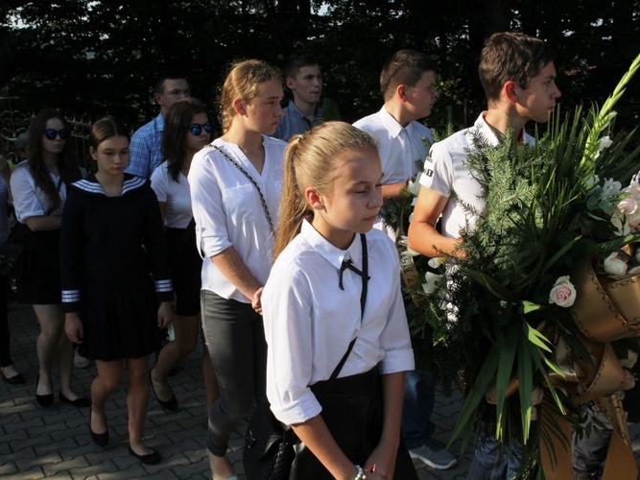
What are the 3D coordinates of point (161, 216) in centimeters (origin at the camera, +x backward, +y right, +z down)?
(-447, -91, -14)

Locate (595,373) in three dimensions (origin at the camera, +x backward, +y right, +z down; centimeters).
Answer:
(-264, 94, 46)

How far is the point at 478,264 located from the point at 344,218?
605 millimetres

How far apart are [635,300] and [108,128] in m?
2.99

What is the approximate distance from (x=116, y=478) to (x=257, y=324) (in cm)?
137

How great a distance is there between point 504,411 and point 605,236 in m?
0.72

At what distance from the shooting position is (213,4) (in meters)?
13.7

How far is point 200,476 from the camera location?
4200mm

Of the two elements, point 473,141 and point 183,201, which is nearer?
point 473,141

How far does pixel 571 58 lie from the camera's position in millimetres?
11256

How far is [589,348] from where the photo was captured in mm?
2662

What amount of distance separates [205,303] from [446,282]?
51.3 inches

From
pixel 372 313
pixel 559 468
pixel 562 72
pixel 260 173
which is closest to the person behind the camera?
pixel 372 313

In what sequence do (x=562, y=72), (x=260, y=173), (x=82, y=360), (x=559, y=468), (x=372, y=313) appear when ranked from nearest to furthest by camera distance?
(x=372, y=313) < (x=559, y=468) < (x=260, y=173) < (x=82, y=360) < (x=562, y=72)

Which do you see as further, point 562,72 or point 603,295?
point 562,72

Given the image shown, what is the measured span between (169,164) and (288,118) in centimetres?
118

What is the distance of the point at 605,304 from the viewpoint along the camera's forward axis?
99.1 inches

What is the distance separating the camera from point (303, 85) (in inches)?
224

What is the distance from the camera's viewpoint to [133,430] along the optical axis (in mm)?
4423

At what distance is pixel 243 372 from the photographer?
355 centimetres

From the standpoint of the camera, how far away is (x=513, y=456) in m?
2.94

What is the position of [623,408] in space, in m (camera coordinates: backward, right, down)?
(-3.19, 1.25, 0.69)

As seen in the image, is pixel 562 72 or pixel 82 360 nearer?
pixel 82 360
